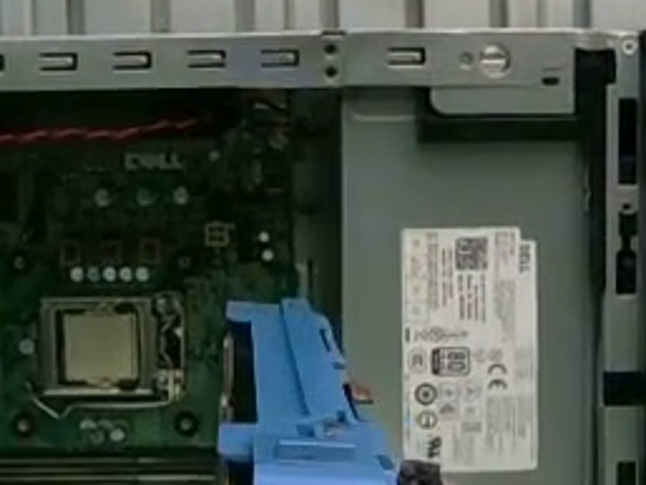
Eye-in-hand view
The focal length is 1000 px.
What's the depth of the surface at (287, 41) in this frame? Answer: Around 29.2 cm.
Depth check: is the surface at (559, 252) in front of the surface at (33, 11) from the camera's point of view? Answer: Yes.
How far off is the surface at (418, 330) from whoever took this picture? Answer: 32.2 cm, roughly.
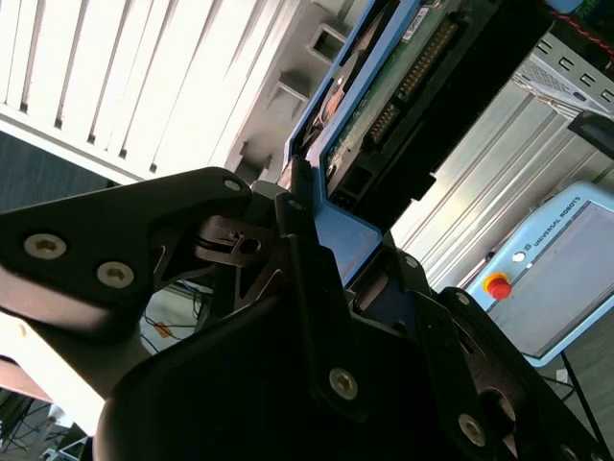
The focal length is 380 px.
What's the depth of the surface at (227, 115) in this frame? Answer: Around 45.2 cm.
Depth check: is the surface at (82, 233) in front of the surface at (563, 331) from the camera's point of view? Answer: Yes.
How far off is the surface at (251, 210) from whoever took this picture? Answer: 11.3 cm, roughly.
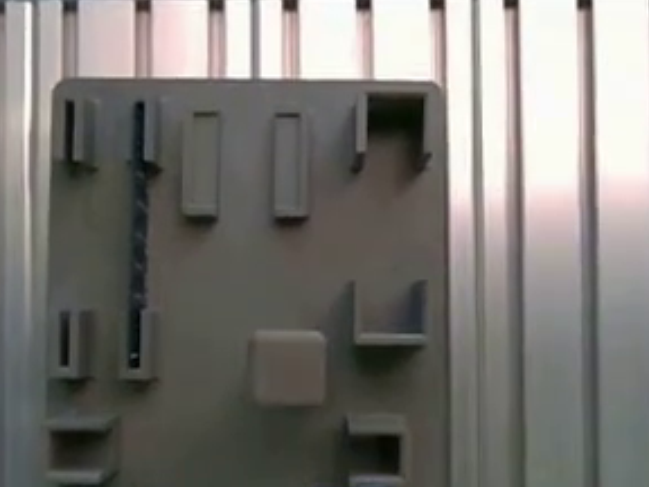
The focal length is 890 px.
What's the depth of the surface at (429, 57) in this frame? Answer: Around 48.9 cm.
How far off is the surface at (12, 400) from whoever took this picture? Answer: 46.7 cm, roughly.
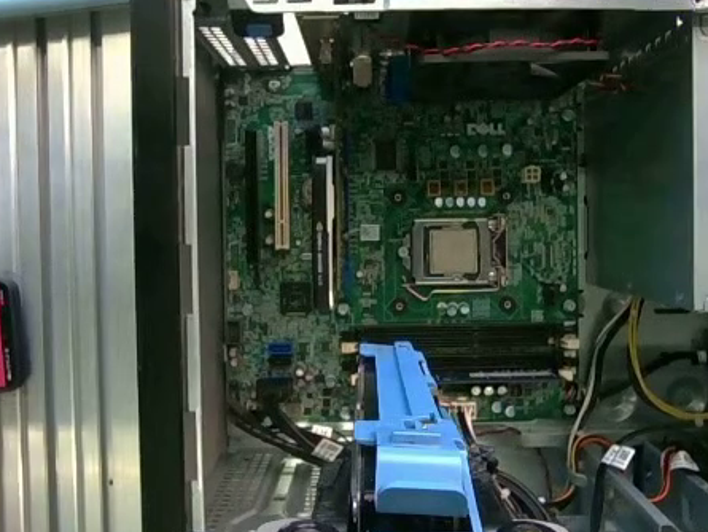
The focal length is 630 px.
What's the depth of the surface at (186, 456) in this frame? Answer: Around 28.9 cm.
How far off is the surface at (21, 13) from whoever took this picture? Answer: 42.2 cm, roughly.
